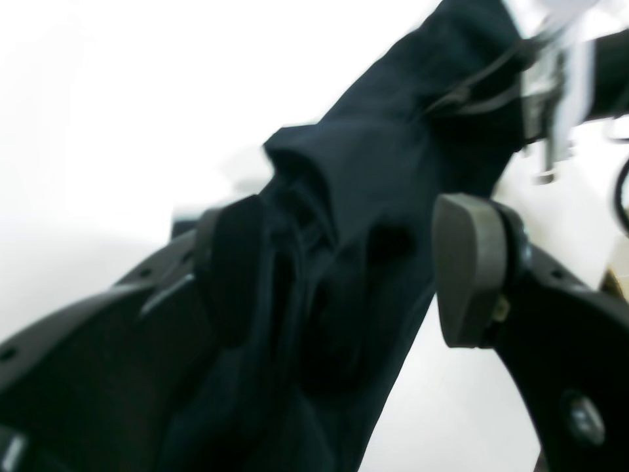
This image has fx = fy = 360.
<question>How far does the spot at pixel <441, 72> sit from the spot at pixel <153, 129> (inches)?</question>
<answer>9.1 in</answer>
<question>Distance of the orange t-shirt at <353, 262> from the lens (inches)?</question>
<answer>I can't find the orange t-shirt in this picture.</answer>
